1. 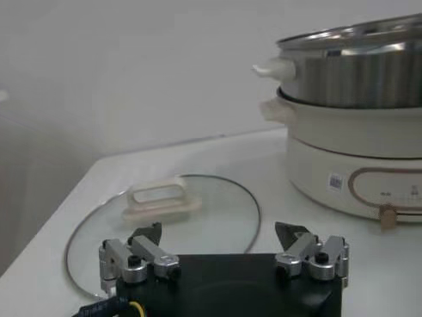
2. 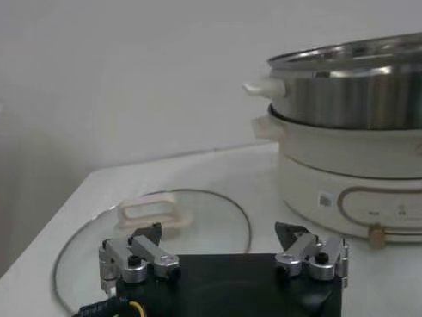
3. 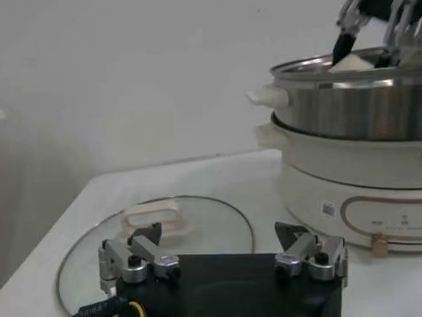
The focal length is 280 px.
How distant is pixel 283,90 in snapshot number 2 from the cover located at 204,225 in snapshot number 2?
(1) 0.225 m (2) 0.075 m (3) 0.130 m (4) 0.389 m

1

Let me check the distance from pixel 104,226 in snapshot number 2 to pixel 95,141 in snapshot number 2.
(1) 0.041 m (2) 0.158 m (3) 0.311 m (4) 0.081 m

3

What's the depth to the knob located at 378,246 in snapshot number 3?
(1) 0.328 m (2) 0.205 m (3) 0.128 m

1

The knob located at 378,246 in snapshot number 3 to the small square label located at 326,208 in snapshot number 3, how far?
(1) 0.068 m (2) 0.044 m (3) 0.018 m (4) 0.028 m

1

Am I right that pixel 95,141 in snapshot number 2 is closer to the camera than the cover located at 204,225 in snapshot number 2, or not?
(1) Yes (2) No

2

